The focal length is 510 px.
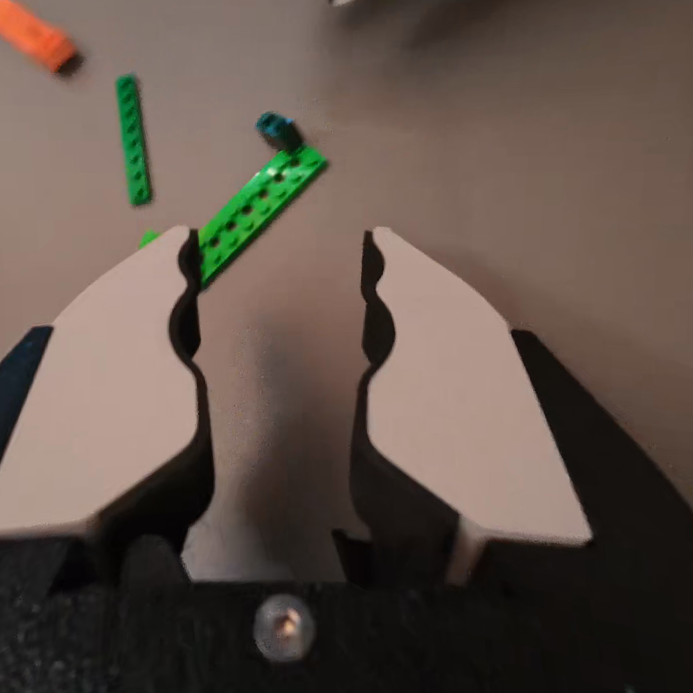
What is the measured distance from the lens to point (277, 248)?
6.78 inches

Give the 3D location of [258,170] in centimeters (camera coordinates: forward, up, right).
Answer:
(18.0, 6.7, -3.4)

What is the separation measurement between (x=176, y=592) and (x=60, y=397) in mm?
37

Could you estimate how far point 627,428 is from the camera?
0.15m

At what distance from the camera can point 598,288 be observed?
0.518 feet

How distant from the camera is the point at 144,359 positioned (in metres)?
0.08

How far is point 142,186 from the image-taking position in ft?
0.59

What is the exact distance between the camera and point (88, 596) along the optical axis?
0.175 ft

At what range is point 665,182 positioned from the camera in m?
0.16

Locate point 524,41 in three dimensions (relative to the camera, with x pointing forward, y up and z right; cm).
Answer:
(17.8, 11.1, 6.1)

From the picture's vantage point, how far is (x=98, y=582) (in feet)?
0.22

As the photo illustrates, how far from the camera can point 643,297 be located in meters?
0.16

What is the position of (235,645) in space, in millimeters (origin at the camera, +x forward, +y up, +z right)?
(52, -27, -11)
